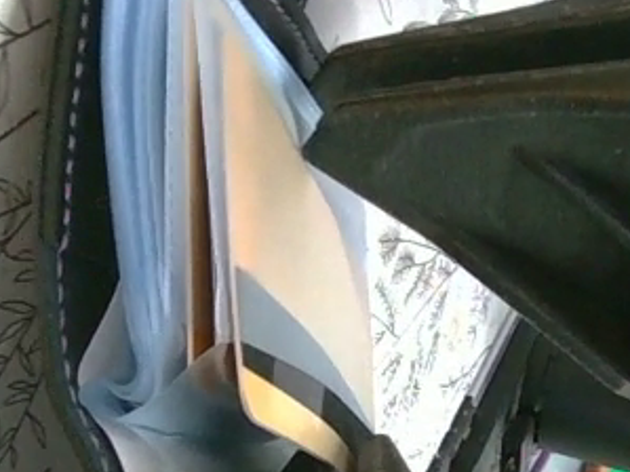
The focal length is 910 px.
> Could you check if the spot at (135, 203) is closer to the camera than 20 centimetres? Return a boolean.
True
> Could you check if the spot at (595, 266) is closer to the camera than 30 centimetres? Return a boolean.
True
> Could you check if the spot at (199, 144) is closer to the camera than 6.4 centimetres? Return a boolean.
False
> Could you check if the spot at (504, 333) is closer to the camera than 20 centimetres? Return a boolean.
False
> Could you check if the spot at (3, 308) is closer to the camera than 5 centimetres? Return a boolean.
False
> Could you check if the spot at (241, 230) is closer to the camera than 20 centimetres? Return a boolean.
True
